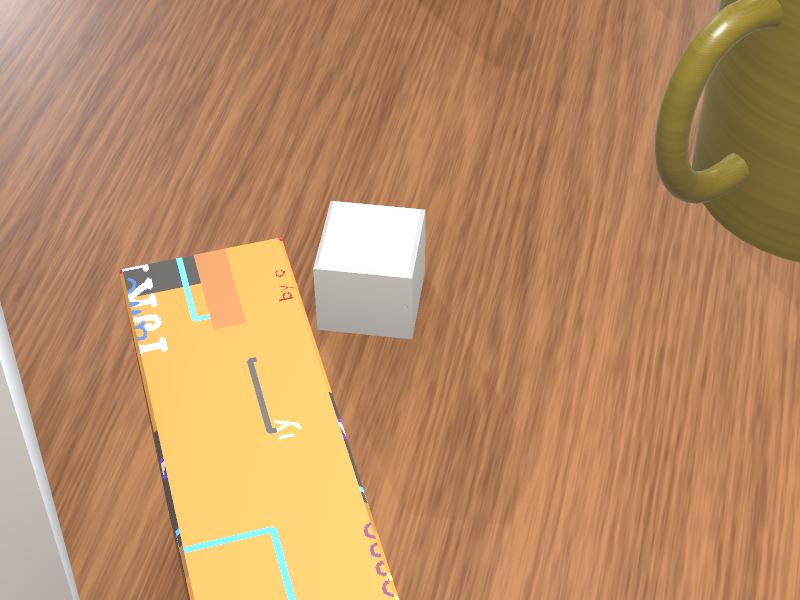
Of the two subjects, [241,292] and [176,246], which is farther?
[176,246]

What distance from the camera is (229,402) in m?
0.328

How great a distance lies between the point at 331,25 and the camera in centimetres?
57.5

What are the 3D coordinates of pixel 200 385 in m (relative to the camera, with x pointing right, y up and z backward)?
(-0.043, -0.019, -0.332)

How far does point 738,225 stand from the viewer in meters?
0.492

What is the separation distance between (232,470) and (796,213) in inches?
9.13

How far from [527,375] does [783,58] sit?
11.9 centimetres

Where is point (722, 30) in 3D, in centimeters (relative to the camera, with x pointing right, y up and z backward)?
(9.0, 7.5, -42.3)

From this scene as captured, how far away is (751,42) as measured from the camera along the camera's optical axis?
1.470ft

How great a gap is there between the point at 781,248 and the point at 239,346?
0.217 metres

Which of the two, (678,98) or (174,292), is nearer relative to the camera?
(174,292)

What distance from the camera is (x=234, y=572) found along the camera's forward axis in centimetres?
29.9

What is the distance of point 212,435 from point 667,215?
0.228m

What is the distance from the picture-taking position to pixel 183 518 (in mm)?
308

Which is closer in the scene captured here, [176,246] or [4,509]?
[4,509]

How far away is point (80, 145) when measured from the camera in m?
0.529

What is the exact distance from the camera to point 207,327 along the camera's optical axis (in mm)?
343
